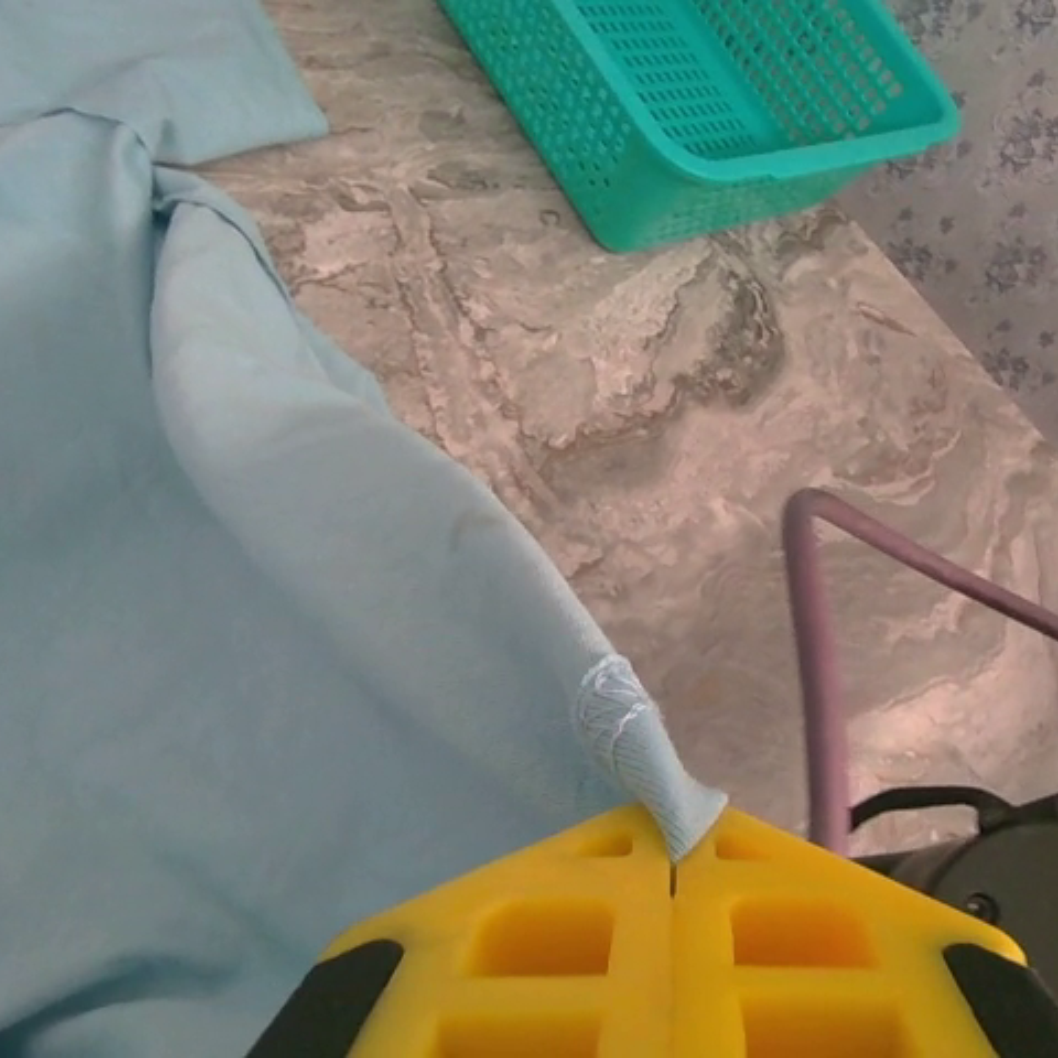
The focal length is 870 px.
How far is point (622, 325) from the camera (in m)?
0.479
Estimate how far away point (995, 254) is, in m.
0.646
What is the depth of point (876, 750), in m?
0.438
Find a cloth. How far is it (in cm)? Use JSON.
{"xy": [274, 677], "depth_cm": 30.2}
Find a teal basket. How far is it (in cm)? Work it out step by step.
Location: (684, 120)
Opposite edges: (521, 125), (957, 125)
Apparent size = 957 − 521 = 436 px
Physical size ≈ 26.3 cm
Distance from the camera = focal length × physical size ÷ apparent size = 870 × 26.3 ÷ 436 = 52.5 cm
